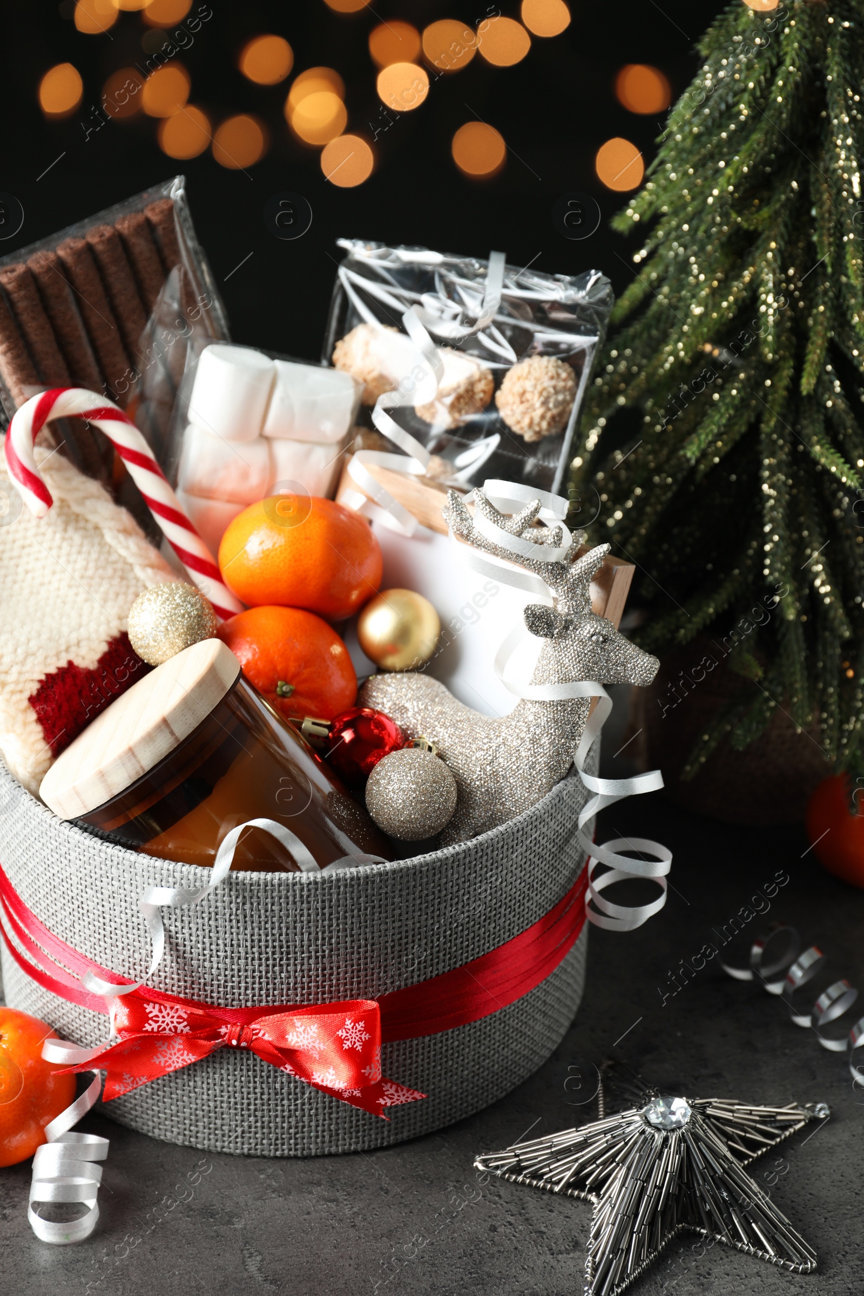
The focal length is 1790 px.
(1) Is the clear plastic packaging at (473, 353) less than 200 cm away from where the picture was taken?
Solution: yes
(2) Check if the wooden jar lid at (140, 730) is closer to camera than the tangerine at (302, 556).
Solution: yes
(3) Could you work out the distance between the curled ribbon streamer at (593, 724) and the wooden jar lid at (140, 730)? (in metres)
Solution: Going straight from the curled ribbon streamer at (593, 724) to the wooden jar lid at (140, 730) covers 0.167 m.
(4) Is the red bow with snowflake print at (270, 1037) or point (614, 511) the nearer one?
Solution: Looking at the red bow with snowflake print at (270, 1037) and point (614, 511), the camera sits closer to the red bow with snowflake print at (270, 1037).
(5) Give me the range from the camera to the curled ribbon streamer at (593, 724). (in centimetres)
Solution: The z-distance from the camera to the curled ribbon streamer at (593, 724) is 64.8 cm.
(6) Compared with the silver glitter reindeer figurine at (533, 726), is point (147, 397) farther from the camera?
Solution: yes
